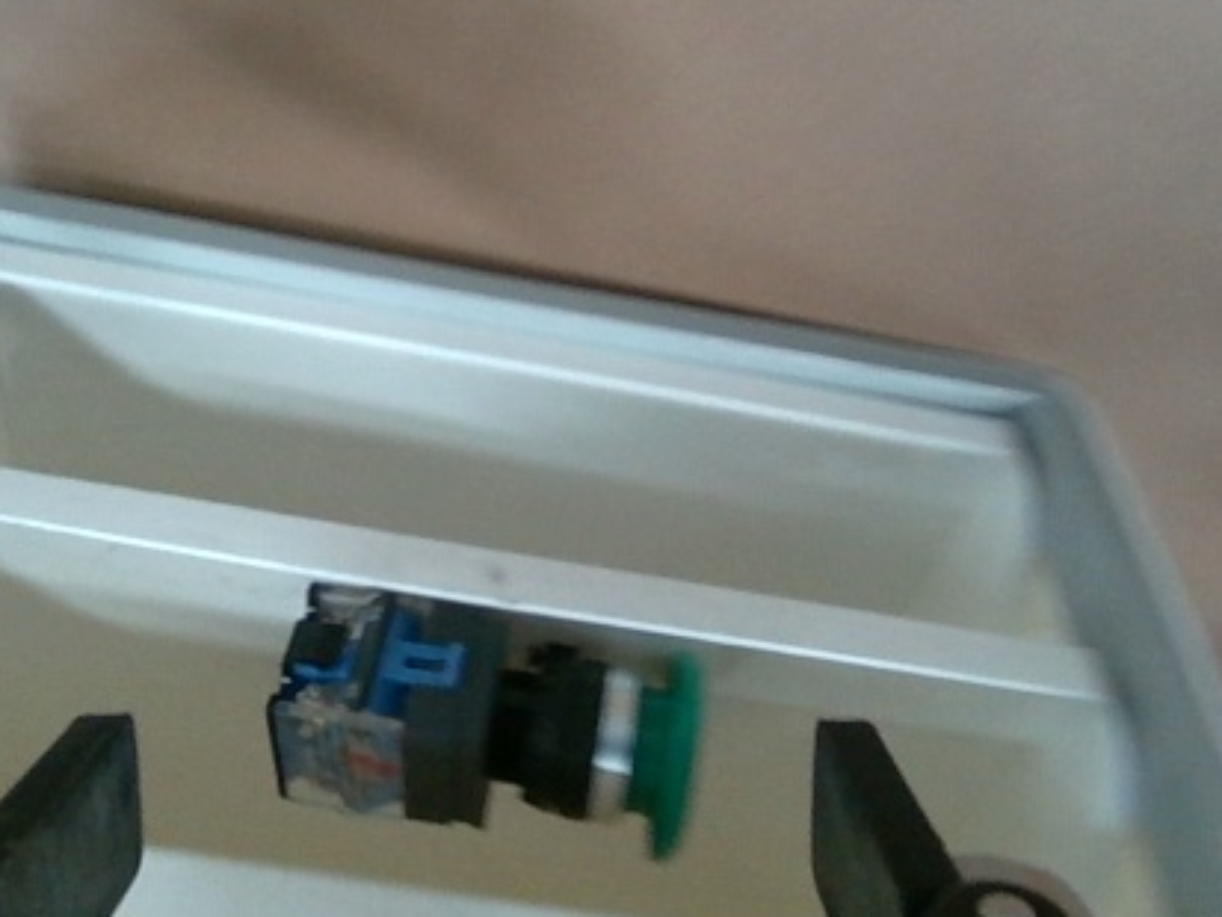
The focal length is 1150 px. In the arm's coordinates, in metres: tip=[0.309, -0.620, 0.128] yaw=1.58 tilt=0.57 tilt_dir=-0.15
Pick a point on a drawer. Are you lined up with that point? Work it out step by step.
Drawer: pixel (424, 427)
Spot straight below the gripper: (562, 255)
Error right in the image ≈ -0.031 m
Error up in the image ≈ -0.036 m
Image right, in the arm's axes = (cos(yaw), sin(yaw)) = (cos(1.58), sin(1.58)) = (-0.009, 1.000)
Image up, in the arm's axes = (-sin(yaw), cos(yaw)) = (-1.000, -0.009)
Move = error right × image right + error up × image up = -0.031 × (-0.009, 1.000) + (-0.036) × (-1.000, -0.009) = (0.036, -0.031) m
Goal = tip + move = (0.309, -0.620) + (0.036, -0.031) = (0.345, -0.651) m
Distance to move = √(0.036² + (-0.031)²) = 0.048 m
Lined up (within 0.02 m)? 0.048 ≥ 0.02, so no
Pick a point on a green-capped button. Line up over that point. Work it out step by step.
Green-capped button: pixel (480, 729)
Spot straight below the gripper: (562, 255)
Error right in the image ≈ -0.004 m
Error up in the image ≈ -0.028 m
Image right, in the arm's axes = (cos(yaw), sin(yaw)) = (cos(1.58), sin(1.58)) = (-0.009, 1.000)
Image up, in the arm's axes = (-sin(yaw), cos(yaw)) = (-1.000, -0.009)
Move = error right × image right + error up × image up = -0.004 × (-0.009, 1.000) + (-0.028) × (-1.000, -0.009) = (0.028, -0.004) m
Goal = tip + move = (0.309, -0.620) + (0.028, -0.004) = (0.337, -0.624) m
Distance to move = √(0.028² + (-0.004)²) = 0.028 m
Already lined up (within 0.02 m)? 0.028 ≥ 0.02, so no
